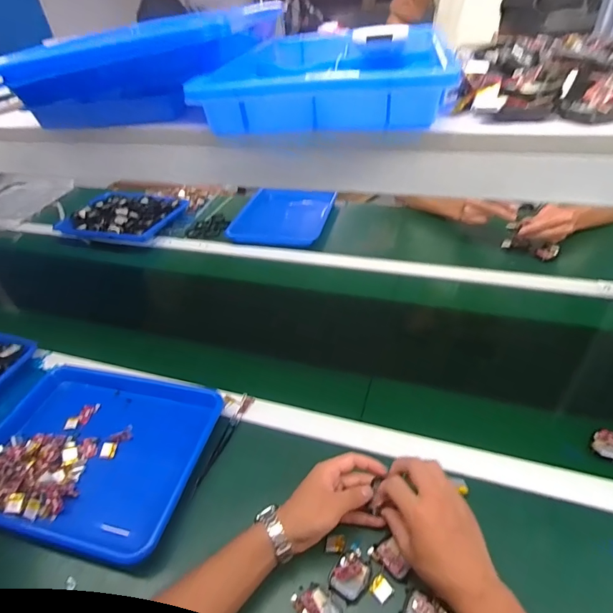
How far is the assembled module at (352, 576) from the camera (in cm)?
45.3
